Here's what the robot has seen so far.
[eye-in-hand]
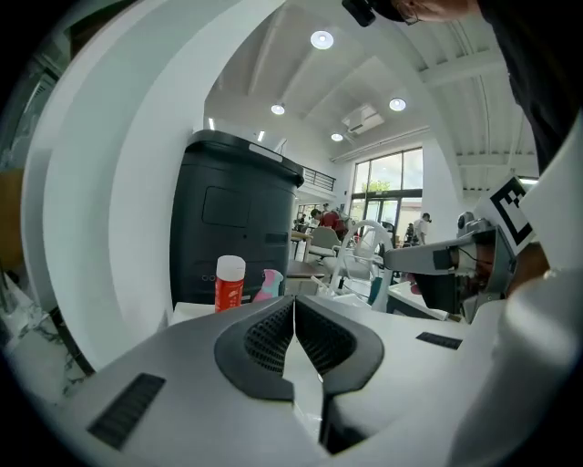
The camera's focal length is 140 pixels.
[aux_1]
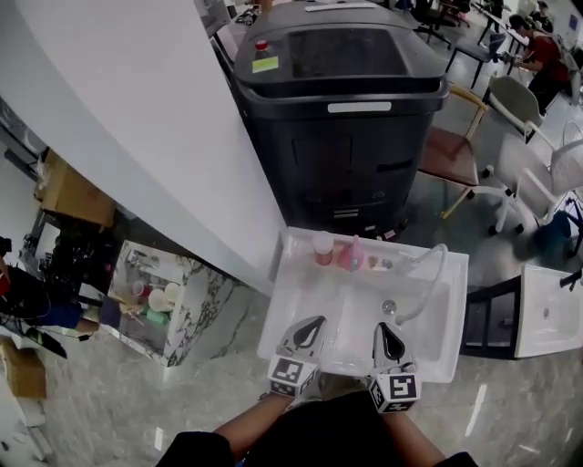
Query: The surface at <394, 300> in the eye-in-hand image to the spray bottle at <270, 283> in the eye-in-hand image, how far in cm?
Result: About 88.8cm.
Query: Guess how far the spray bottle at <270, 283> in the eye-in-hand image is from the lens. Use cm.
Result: About 30.4cm.
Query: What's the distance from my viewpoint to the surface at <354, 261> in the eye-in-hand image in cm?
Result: About 144.5cm.
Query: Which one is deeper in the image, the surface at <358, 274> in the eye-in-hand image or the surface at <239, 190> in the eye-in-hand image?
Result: The surface at <358, 274> in the eye-in-hand image.
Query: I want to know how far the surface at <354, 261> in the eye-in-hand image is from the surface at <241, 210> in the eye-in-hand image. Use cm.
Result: About 136.7cm.
